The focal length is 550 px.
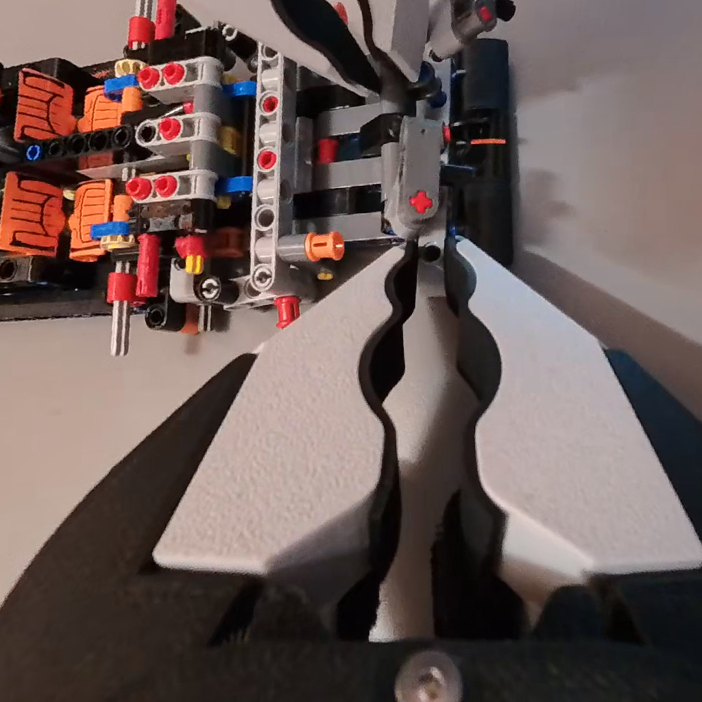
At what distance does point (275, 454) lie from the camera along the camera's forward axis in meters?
0.080

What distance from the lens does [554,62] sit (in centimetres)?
15.3

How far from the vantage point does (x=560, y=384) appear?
8.5 centimetres

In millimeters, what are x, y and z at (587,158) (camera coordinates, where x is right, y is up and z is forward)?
(68, 55, 144)

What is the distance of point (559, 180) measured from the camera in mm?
146

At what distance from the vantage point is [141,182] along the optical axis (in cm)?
15.4

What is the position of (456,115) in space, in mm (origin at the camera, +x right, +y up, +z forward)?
(32, 71, 156)

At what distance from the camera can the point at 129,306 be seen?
17.2cm

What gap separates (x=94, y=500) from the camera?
7.8cm

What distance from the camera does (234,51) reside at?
0.525 feet

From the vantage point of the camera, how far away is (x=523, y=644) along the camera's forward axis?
53 millimetres

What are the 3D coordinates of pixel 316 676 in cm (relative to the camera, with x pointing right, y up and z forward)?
(-0.2, -2.9, 5.4)
